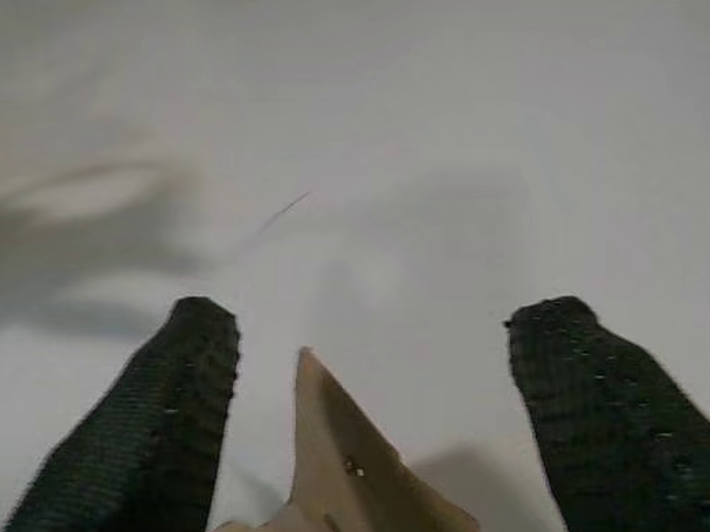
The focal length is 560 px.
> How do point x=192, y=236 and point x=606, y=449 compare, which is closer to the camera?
point x=606, y=449
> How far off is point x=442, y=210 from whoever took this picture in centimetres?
approximately 24.1cm
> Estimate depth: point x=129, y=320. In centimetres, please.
approximately 23.0cm
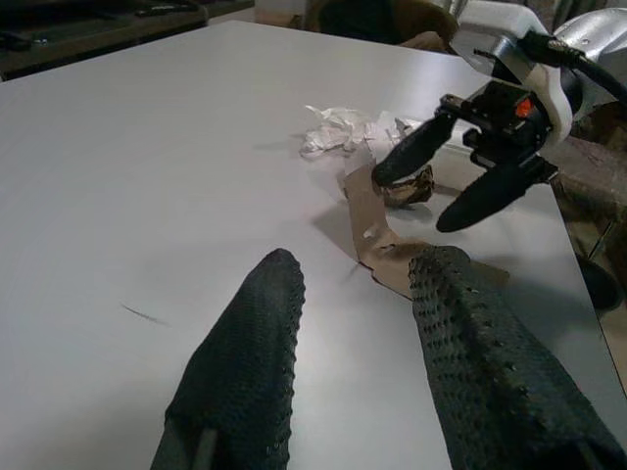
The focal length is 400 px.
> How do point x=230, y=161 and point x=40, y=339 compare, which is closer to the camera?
point x=40, y=339
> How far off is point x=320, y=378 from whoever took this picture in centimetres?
approximately 21.9cm
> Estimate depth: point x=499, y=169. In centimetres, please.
approximately 23.8cm
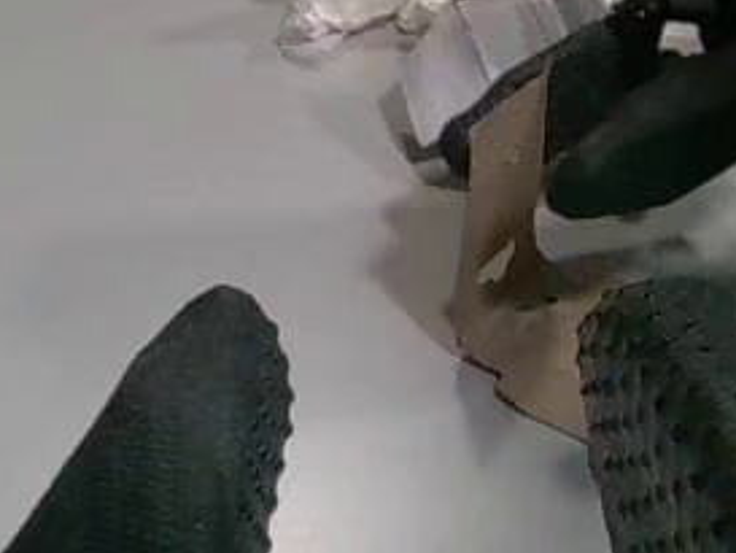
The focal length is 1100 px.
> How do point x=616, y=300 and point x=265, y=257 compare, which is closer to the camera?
point x=616, y=300
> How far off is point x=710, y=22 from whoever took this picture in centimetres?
approximately 29.1cm
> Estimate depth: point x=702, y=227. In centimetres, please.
approximately 35.2cm
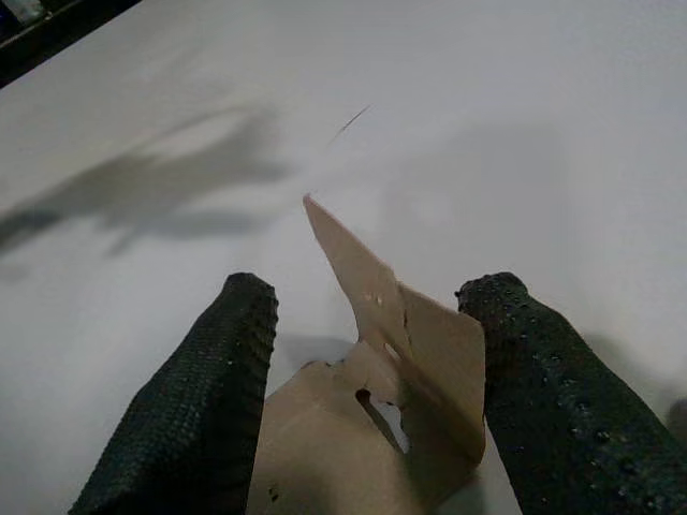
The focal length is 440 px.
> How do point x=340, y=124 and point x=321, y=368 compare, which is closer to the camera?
point x=321, y=368
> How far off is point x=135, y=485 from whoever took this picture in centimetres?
approximately 5.4cm
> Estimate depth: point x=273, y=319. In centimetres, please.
approximately 9.9cm
